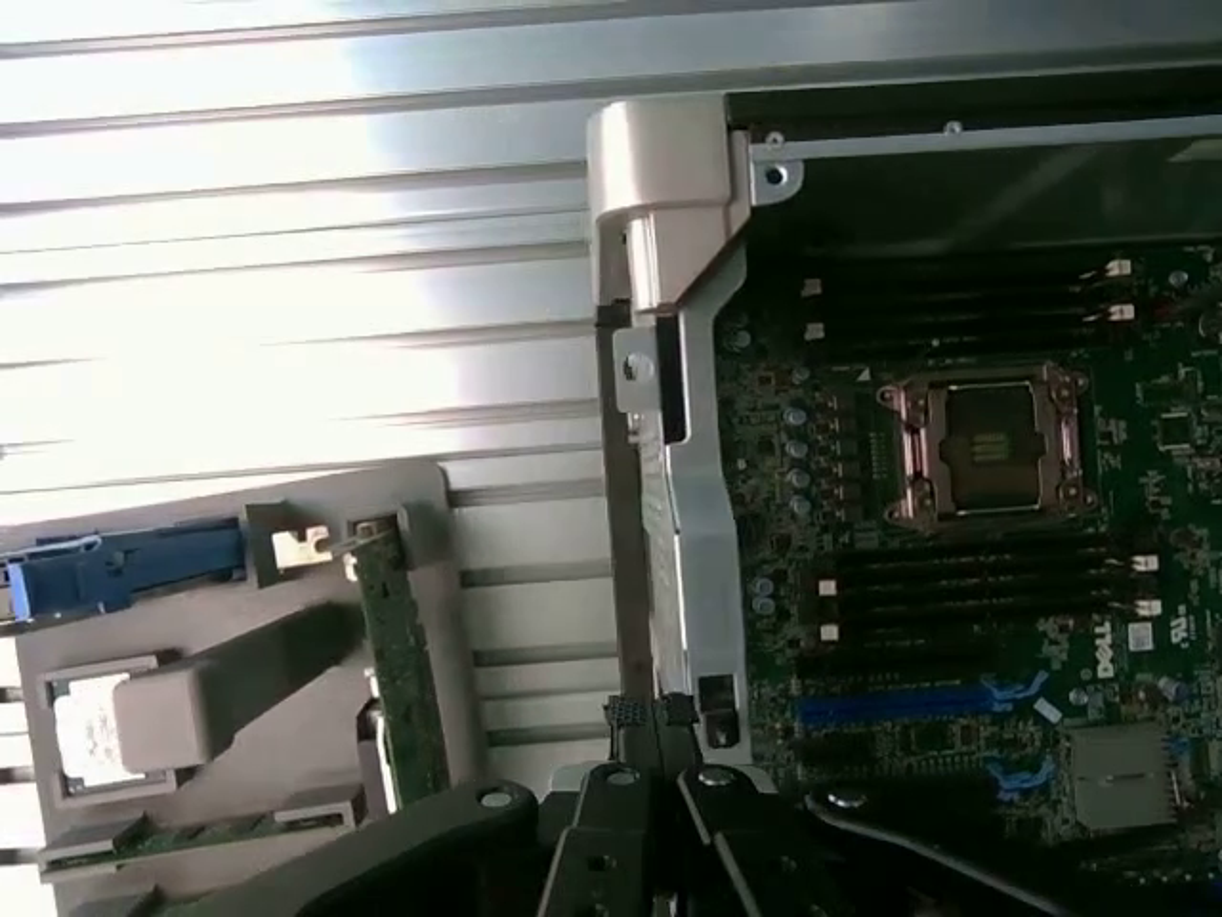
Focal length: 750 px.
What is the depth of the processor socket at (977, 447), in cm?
36.2
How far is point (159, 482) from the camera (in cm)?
37.1
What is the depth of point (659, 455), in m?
0.234
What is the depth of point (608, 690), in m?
0.372
